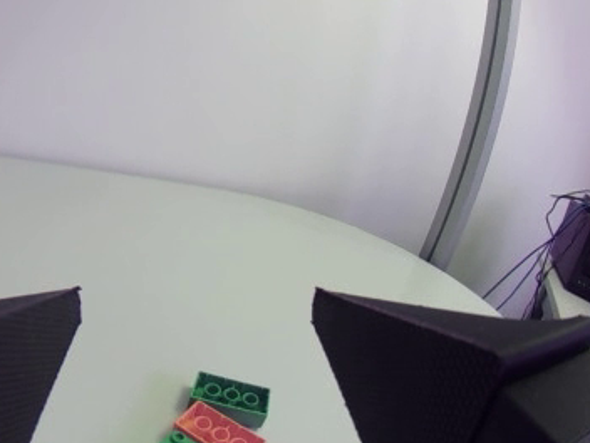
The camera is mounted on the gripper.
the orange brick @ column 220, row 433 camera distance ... 0.249 m
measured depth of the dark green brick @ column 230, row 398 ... 0.289 m
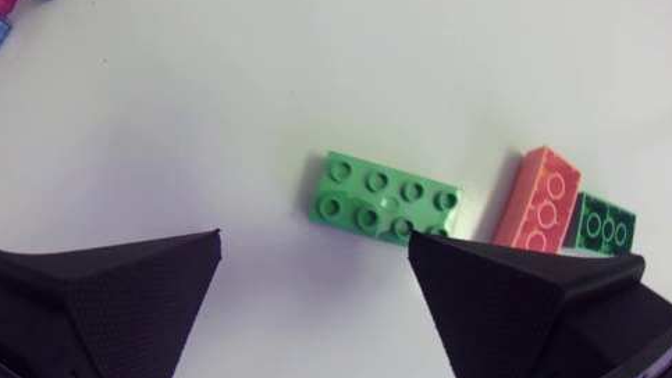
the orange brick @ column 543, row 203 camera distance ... 0.133 m
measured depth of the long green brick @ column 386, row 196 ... 0.133 m
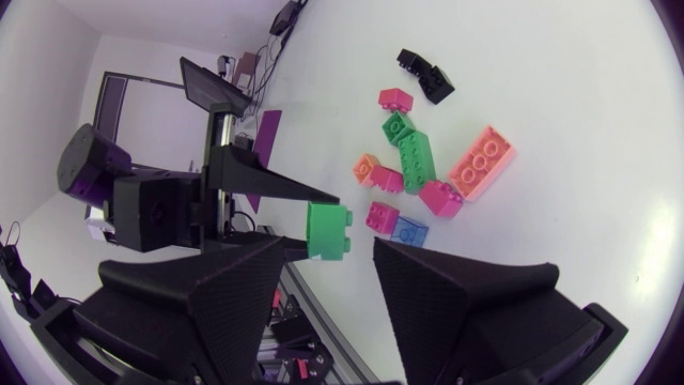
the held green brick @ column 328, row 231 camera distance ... 0.147 m
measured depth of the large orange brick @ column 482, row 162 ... 0.183 m
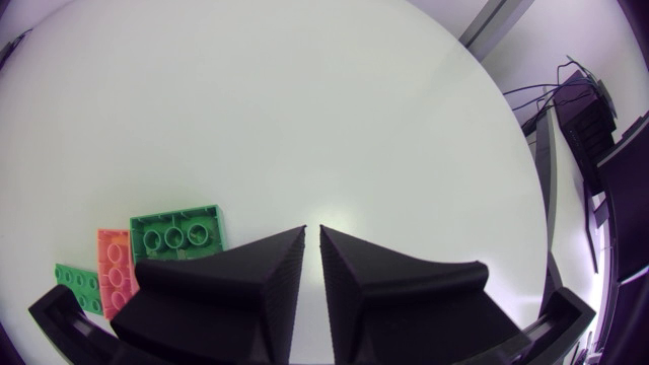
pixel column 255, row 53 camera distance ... 0.205 m
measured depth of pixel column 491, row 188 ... 0.210 m
